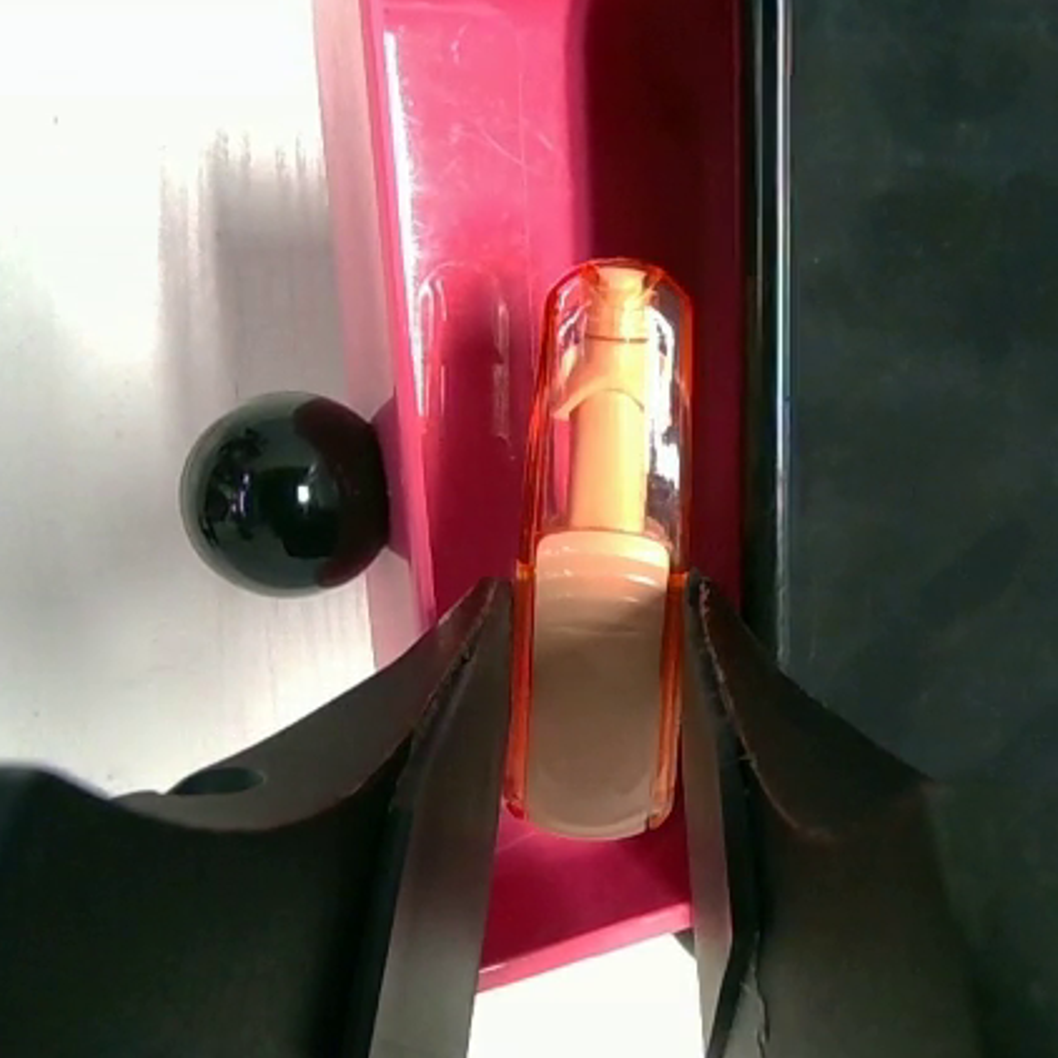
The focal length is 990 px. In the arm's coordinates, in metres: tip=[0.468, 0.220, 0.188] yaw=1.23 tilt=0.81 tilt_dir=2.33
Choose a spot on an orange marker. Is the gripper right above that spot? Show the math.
Orange marker: pixel (602, 562)
Going straight down, the gripper lands at: (598, 600)
Gap right in the image: about -0.004 m
Gap up in the image: about 0.009 m
Image right, in the arm's axes = (cos(yaw), sin(yaw)) = (cos(1.23), sin(1.23)) = (0.334, 0.942)
Image up, in the arm's axes = (-sin(yaw), cos(yaw)) = (-0.942, 0.334)
Move = gap right * image right + gap up * image up = -0.004 * (0.334, 0.942) + 0.009 * (-0.942, 0.334) = (-0.010, -0.001) m
Goal = tip + move = (0.468, 0.220) + (-0.010, -0.001) = (0.458, 0.219) m
Length of the move = sqrt((-0.010)^2 + (-0.001)^2) = 0.010 m
Lined up (within 0.02 m)? 0.010 < 0.02, so yes
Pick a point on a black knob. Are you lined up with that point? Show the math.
Black knob: pixel (284, 487)
Going straight down, the gripper lands at: (598, 600)
Gap right in the image: about -0.043 m
Gap up in the image: about 0.019 m
Image right, in the arm's axes = (cos(yaw), sin(yaw)) = (cos(1.23), sin(1.23)) = (0.334, 0.942)
Image up, in the arm's axes = (-sin(yaw), cos(yaw)) = (-0.942, 0.334)
Move = gap right * image right + gap up * image up = -0.043 * (0.334, 0.942) + 0.019 * (-0.942, 0.334) = (-0.032, -0.034) m
Goal = tip + move = (0.468, 0.220) + (-0.032, -0.034) = (0.436, 0.186) m
Length of the move = sqrt((-0.032)^2 + (-0.034)^2) = 0.047 m
Lined up (within 0.02 m)? 0.047 >= 0.02, so no
